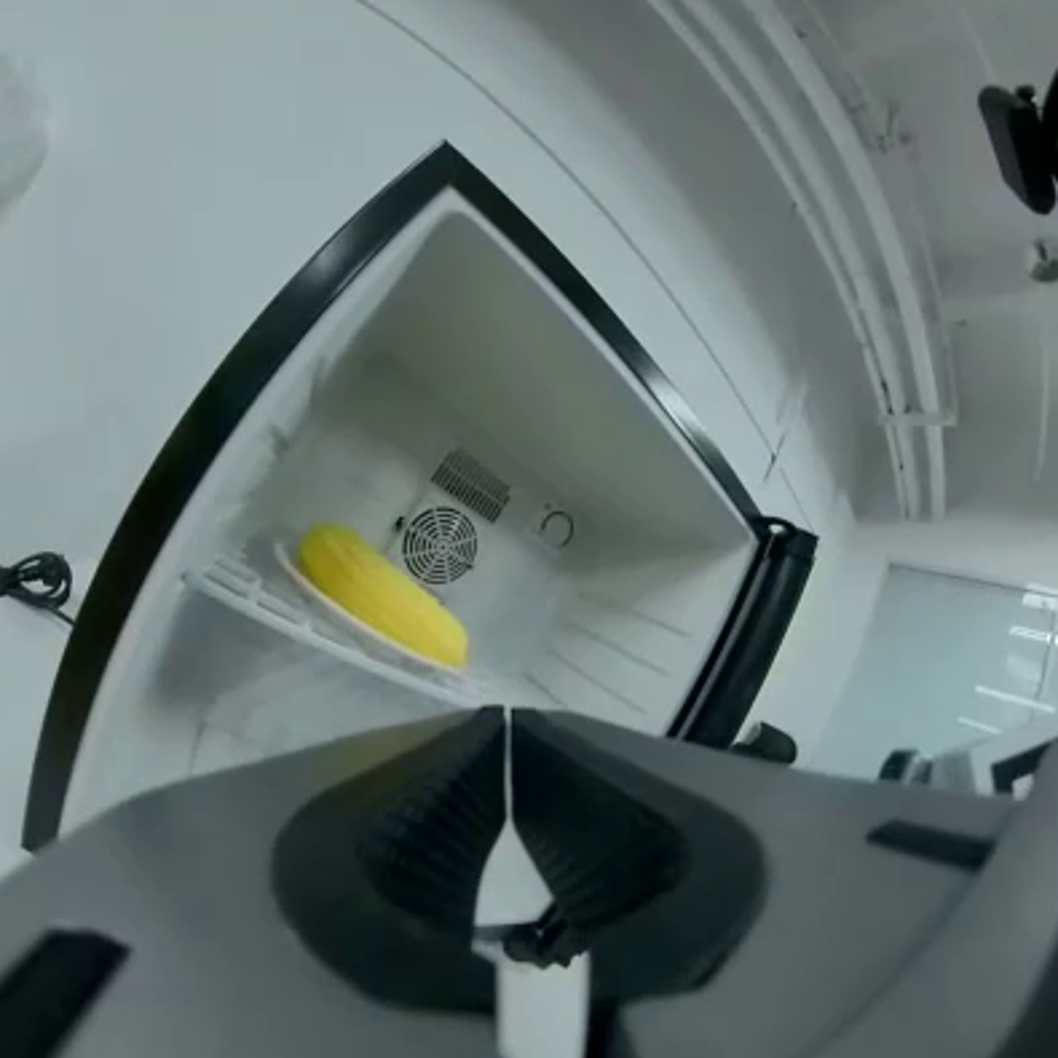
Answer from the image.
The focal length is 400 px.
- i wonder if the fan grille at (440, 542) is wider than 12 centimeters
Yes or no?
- no
